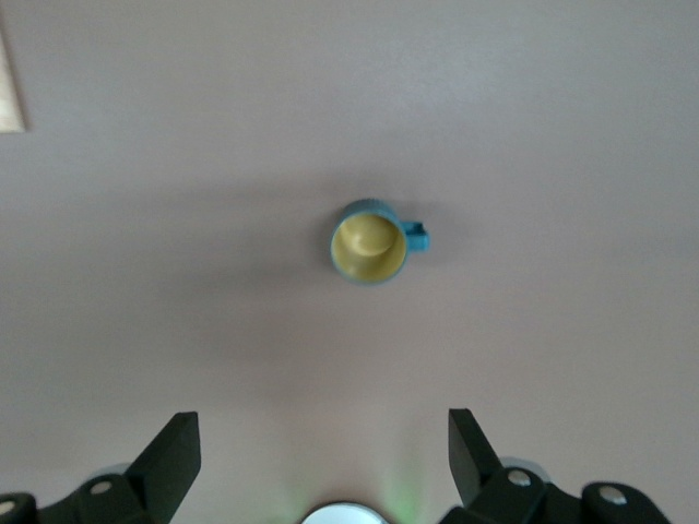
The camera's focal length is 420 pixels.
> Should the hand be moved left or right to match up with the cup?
right
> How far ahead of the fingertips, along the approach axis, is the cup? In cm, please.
37.5
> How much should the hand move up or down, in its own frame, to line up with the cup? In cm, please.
up 4.0
